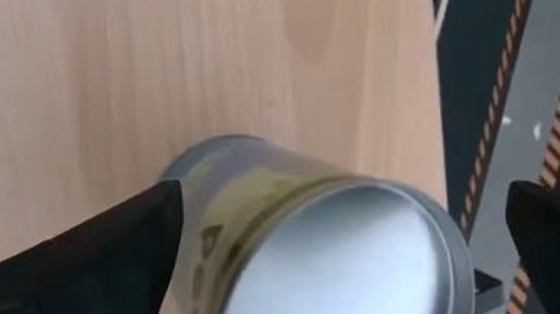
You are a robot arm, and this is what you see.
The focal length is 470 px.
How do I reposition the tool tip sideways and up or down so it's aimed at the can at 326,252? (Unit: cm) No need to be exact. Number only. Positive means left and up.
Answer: (1, -2)
